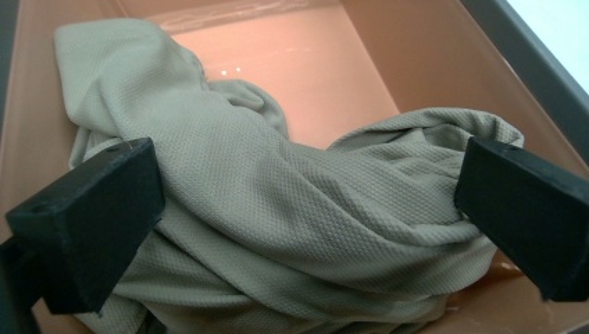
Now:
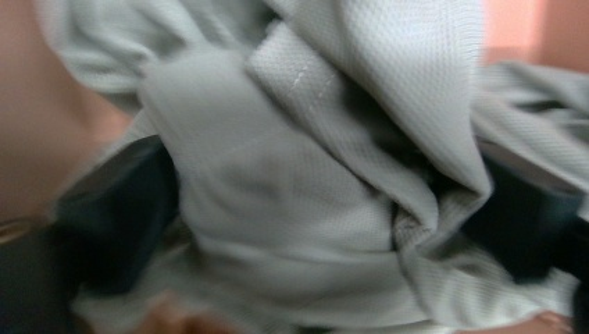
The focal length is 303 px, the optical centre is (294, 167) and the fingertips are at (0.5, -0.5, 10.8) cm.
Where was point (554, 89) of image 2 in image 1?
[344, 171]
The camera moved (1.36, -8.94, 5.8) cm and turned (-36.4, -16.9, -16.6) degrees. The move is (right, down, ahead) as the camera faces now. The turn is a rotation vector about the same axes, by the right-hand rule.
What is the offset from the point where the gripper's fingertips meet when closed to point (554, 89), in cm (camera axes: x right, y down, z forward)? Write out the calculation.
Match in image 1: (344, 171)
Lens distortion: small
With the camera's turn undone = (344, 171) rotated by (36.4, 16.9, 16.6) degrees = (499, -23)
Parallax in y = -23 - 89 = -112 px
Pixels from centre = -23 - 167 = -190 px
Depth = (focal length · move down - pixels from centre · move ahead) / parallax = (303 · (-8.94) - (-190) · 5.8) / (-112) = (-2708.82 - (-1102)) / (-112) = -1606.82 / (-112) = 14.3 cm
Right of the camera = (x - centre x) · depth / focal length = (554 - 294) · 14.3 / 303 = 12.3 cm
Down from the camera = (y - centre y) · depth / focal length = (89 - 167) · 14.3 / 303 = -3.7 cm
Offset = (right, down, depth) - fingertips = (12.3, -3.7, 14.3) - (0.5, -0.5, 10.8) = (11.8, -3.2, 3.5) cm
Between the fingers? no
